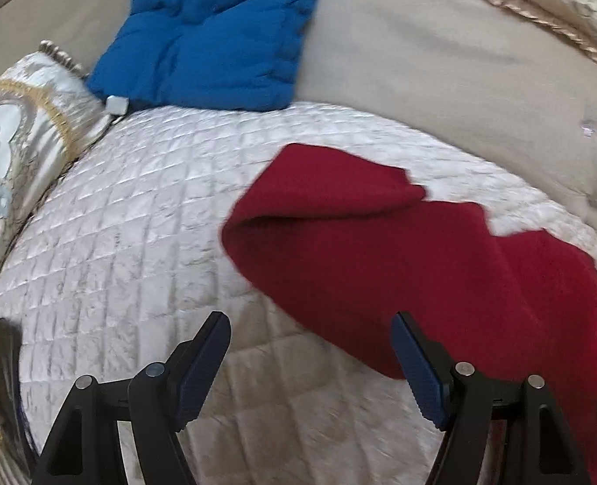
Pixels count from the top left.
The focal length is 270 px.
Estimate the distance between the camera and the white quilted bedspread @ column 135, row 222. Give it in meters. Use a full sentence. From where the picture was taken, the white quilted bedspread @ column 135, row 222 is about 0.215 m away.
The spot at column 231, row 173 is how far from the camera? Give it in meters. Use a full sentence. The depth of the spot at column 231, row 173 is 0.254 m.
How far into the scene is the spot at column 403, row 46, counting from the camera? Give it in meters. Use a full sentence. The spot at column 403, row 46 is at a depth of 0.289 m.
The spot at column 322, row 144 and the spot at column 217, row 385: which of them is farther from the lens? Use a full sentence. Ranking the spot at column 322, row 144 and the spot at column 217, row 385 by depth, the farther comes out as the spot at column 322, row 144.
